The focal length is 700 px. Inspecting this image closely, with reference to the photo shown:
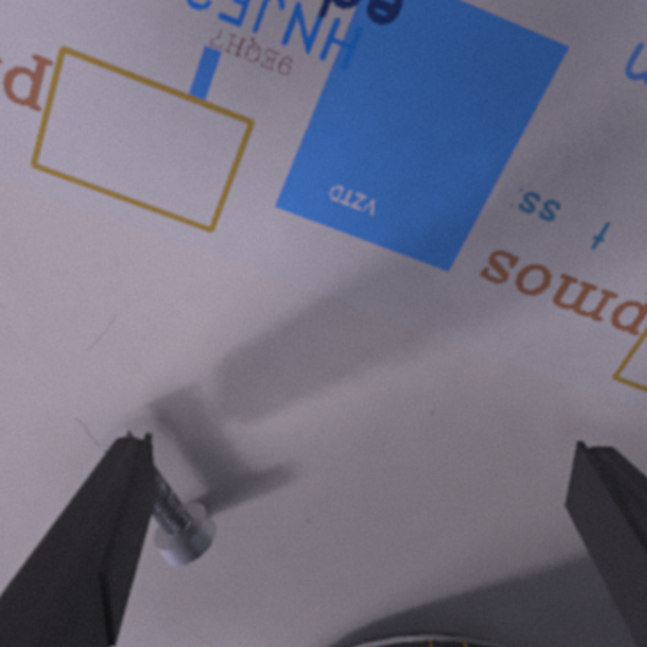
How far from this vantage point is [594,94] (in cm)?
8.9

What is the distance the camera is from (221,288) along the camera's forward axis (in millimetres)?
99

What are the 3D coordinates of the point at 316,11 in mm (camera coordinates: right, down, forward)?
(-1, -38, 82)

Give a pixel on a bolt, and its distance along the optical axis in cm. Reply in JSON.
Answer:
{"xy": [175, 520], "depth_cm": 11.0}

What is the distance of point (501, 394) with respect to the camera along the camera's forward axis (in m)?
0.11

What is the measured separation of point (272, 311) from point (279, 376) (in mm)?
11

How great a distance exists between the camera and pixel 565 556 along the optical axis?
0.13m

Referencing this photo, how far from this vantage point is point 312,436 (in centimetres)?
11.2

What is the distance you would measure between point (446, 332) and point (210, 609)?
0.07 m

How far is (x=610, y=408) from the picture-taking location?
0.366 ft

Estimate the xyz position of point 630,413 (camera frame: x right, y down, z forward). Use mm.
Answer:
(46, 13, 112)

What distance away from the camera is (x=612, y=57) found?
87mm

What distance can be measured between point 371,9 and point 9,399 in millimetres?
77

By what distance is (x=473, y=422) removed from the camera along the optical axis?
0.11 metres
